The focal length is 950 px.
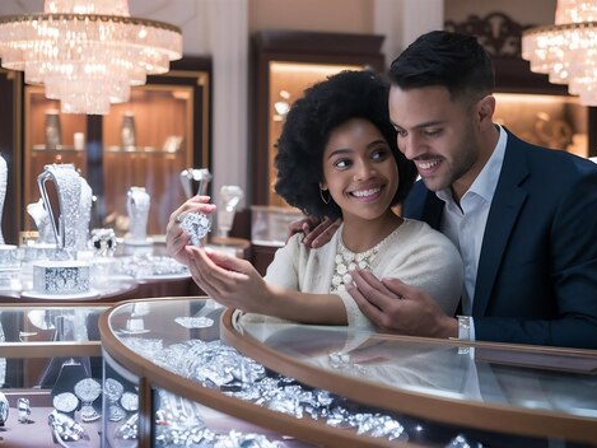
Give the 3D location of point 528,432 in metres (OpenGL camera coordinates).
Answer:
(0.28, -0.26, -1.15)

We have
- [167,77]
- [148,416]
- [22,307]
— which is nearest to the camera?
[148,416]

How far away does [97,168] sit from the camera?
7.91 metres

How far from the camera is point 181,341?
6.26 feet

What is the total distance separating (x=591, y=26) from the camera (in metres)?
5.56

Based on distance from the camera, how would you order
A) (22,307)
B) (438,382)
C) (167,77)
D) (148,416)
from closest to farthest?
1. (438,382)
2. (148,416)
3. (22,307)
4. (167,77)

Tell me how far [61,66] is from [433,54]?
13.3 feet

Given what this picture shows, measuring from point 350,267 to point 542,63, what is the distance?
440cm

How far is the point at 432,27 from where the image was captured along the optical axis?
837 cm

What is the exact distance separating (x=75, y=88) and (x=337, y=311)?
14.0ft

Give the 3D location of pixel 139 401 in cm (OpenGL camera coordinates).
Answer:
(-29, -32, -172)

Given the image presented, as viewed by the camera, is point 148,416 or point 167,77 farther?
point 167,77

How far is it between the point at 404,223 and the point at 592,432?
1.05 m

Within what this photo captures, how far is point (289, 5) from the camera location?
8.54 m

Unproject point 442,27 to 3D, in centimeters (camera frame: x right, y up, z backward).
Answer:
(129, 177, -848)

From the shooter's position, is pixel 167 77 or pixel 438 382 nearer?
pixel 438 382

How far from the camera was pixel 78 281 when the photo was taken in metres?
3.86

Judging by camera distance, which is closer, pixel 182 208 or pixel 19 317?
pixel 182 208

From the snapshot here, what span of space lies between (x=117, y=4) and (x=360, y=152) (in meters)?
3.79

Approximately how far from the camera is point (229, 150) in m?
8.16

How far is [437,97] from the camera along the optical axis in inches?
77.3

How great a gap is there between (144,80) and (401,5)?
10.8ft

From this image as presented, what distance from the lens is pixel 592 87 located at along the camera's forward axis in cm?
607
